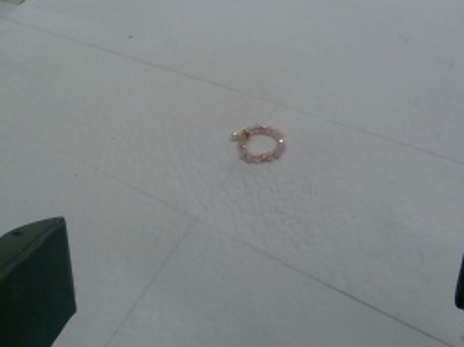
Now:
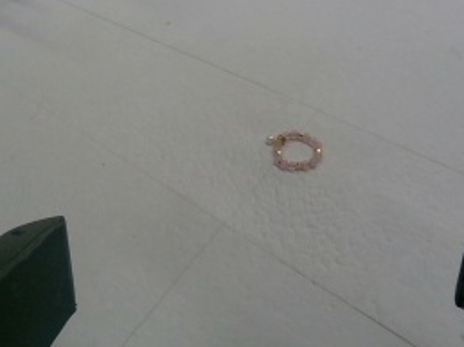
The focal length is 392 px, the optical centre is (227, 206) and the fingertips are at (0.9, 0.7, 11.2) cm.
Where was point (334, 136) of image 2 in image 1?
[295, 126]
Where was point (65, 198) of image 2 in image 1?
[41, 211]
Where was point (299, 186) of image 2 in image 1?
[265, 176]
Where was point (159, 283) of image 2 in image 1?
[137, 281]
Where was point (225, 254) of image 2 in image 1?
[199, 247]
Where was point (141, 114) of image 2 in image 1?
[109, 124]
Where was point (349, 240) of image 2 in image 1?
[317, 221]
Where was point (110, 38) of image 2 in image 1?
[75, 56]
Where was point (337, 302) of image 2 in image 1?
[309, 281]
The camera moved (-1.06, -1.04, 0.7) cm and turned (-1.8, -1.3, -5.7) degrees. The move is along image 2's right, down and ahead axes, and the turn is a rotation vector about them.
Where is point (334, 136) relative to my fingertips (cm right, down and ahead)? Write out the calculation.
In image 1: (295, 126)
Lens distortion: small
With the camera's turn undone = (295, 126) rotated by (1.8, 1.3, 5.7) degrees = (313, 120)
Parallax in x = 313 - 334 = -21 px
Pixels from centre = 313 - 227 = 86 px
Depth = (focal length × move right - pixels from centre × move ahead) / parallax = (392 × (-1.06) - 86 × 0.7) / (-21) = (-415.52 - 60.2) / (-21) = -475.72 / (-21) = 22.7 cm
Right of the camera = (x - centre x) × depth / focal length = (334 - 227) × 22.7 / 392 = 6.2 cm
Down from the camera = (y - centre y) × depth / focal length = (136 - 206) × 22.7 / 392 = -4.1 cm
From the fingertips = (right, down, depth) - fingertips = (6.2, -4.1, 22.7) - (0.9, 0.7, 11.2) = (5.3, -4.8, 11.5) cm
Between the fingers? no
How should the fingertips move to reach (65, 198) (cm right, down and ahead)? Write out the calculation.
In image 1: (41, 211)
Lens distortion: small
With the camera's turn undone = (41, 211) rotated by (1.8, 1.3, 5.7) degrees = (53, 181)
Parallax in y = 181 - 198 = -17 px
Pixels from centre = 181 - 206 = -25 px
Depth = (focal length × move down - pixels from centre × move ahead) / parallax = (392 × (-1.04) - (-25) × 0.7) / (-17) = (-407.68 - (-17.5)) / (-17) = -390.18 / (-17) = 23.0 cm
Right of the camera = (x - centre x) × depth / focal length = (65 - 227) × 23.0 / 392 = -9.5 cm
Down from the camera = (y - centre y) × depth / focal length = (198 - 206) × 23.0 / 392 = -0.5 cm
From the fingertips = (right, down, depth) - fingertips = (-9.5, -0.5, 23.0) - (0.9, 0.7, 11.2) = (-10.4, -1.2, 11.8) cm
Between the fingers? no
